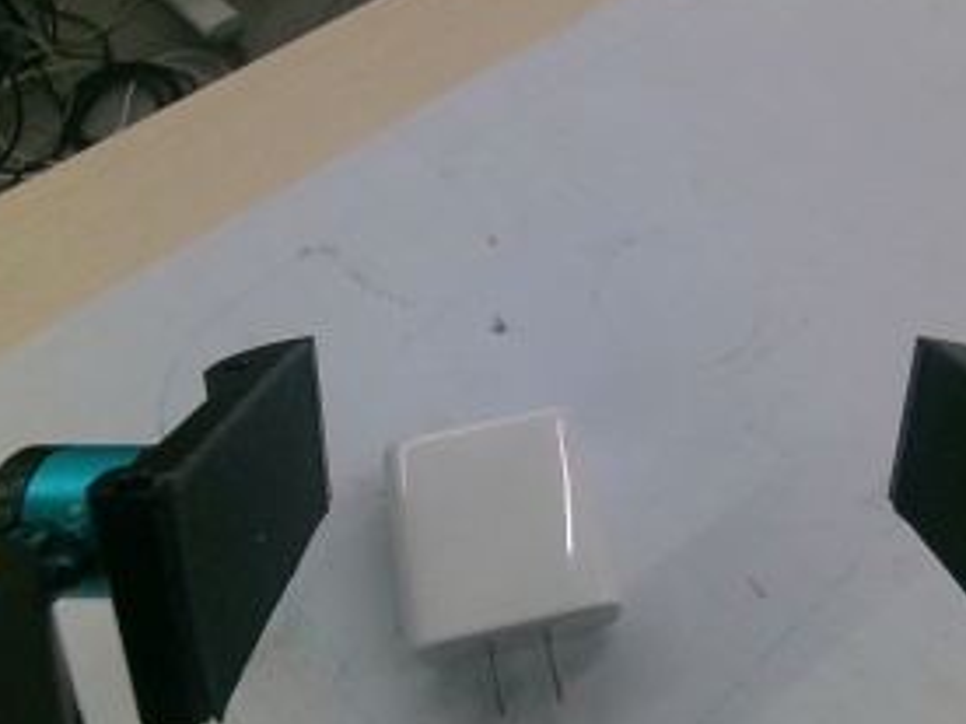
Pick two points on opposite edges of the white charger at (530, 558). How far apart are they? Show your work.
Real size: about 4.5 cm
Opposite edges: (399, 585), (605, 544)
Size in pixels = sqrt((605 - 399)^2 + (585 - 544)^2) = 210 px
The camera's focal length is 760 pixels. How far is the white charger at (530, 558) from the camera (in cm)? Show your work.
Distance from the camera = focal length * real size / size in pixels = 760 * 4.5 / 210 = 16.3 cm
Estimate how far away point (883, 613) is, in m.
0.182
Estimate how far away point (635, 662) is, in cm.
17.9
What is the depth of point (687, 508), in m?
0.197
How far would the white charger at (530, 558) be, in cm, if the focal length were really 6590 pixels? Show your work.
Distance from the camera = focal length * real size / size in pixels = 6590 * 4.5 / 210 = 141.2 cm
